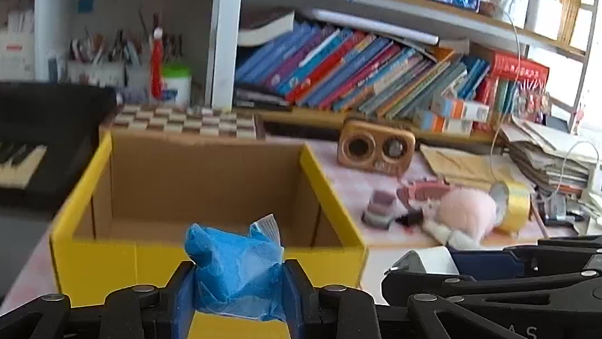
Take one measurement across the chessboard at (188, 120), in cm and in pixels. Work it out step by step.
Physical size ≈ 26.6 cm
Endpoints: (115, 115), (259, 125)
Apparent size = √((259 − 115)² + (125 − 115)²) = 144 px
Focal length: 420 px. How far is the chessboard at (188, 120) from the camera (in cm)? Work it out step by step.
Distance from the camera = focal length × physical size ÷ apparent size = 420 × 26.6 ÷ 144 = 77.6 cm
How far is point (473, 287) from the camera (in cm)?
14.4
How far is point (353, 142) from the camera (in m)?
0.724
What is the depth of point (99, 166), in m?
0.408
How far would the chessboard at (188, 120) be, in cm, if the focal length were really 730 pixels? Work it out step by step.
Distance from the camera = focal length × physical size ÷ apparent size = 730 × 26.6 ÷ 144 = 134.8 cm
